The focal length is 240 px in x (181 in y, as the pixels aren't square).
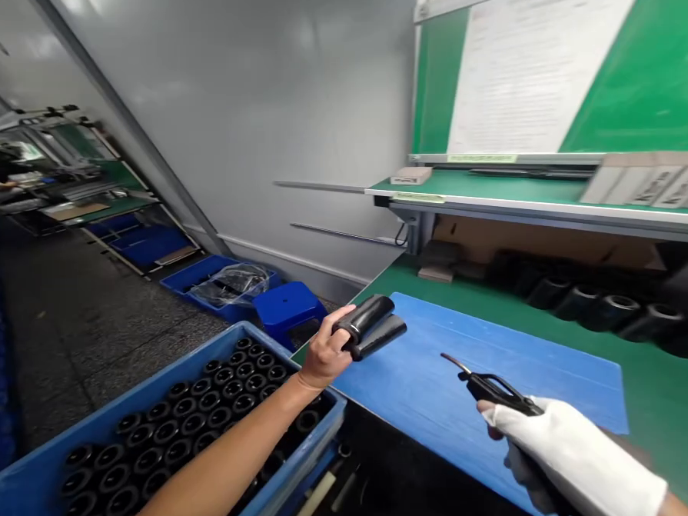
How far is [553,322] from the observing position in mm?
593

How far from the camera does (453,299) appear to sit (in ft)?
2.205

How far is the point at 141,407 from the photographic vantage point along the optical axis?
55.8cm

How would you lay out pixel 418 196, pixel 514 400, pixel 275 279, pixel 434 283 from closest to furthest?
pixel 514 400, pixel 418 196, pixel 434 283, pixel 275 279

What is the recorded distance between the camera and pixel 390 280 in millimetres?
767

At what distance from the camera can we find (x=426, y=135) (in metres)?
0.575

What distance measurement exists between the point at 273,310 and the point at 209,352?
0.524 metres

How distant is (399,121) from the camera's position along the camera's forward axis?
0.652 metres

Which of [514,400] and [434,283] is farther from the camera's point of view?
[434,283]

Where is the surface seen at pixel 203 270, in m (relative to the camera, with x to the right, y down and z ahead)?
(-1.324, 0.165, 2.249)

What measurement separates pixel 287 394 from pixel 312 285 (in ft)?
4.155

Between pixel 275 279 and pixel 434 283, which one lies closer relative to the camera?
pixel 434 283

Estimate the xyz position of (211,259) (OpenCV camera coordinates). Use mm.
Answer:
(-1306, 17, 2347)

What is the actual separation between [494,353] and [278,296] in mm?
1044

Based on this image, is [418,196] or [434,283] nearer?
[418,196]

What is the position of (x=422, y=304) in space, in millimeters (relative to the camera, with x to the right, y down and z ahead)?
(219, 175, 666)

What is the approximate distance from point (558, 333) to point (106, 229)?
387.5 centimetres

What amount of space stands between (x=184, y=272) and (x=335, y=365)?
2442mm

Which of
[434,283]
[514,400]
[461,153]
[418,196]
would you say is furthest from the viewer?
[434,283]

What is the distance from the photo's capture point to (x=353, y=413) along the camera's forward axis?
2.610 ft

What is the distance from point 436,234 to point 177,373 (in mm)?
922

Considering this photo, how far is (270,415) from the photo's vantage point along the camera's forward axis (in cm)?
32.6

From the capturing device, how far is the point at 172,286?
2015 millimetres
